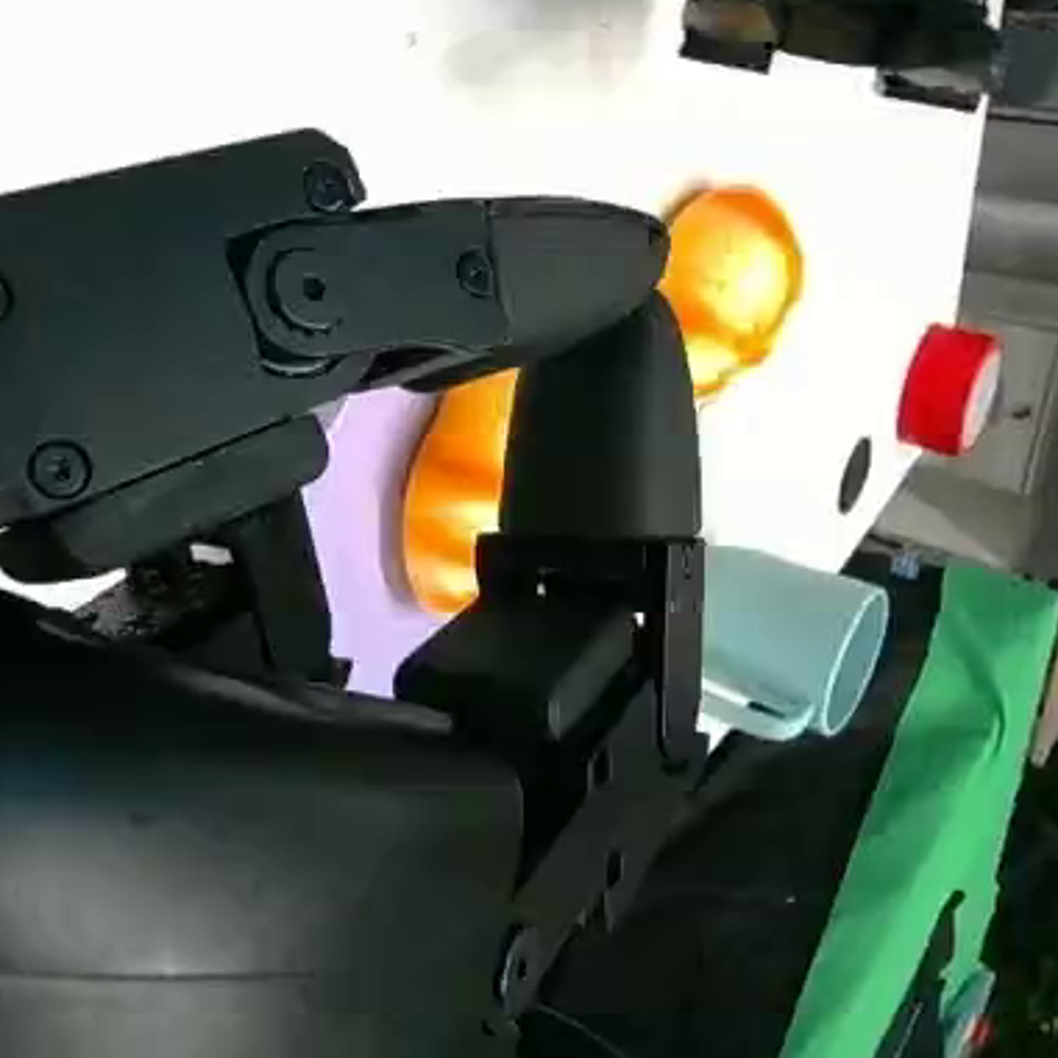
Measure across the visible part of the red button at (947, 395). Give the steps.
Actual span ≈ 9.4 cm
Edges: (935, 451), (962, 326)
Apparent span = √((962 − 935)² + (451 − 326)²) = 128 px
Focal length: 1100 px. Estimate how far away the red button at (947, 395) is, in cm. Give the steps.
Depth = focal length × actual span ÷ apparent span = 1100 × 9.4 ÷ 128 = 80.8 cm
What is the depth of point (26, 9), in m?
0.210
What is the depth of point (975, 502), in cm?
233.0
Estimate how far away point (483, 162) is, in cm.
33.6
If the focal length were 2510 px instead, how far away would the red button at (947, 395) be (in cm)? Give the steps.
Depth = focal length × actual span ÷ apparent span = 2510 × 9.4 ÷ 128 = 184.3 cm
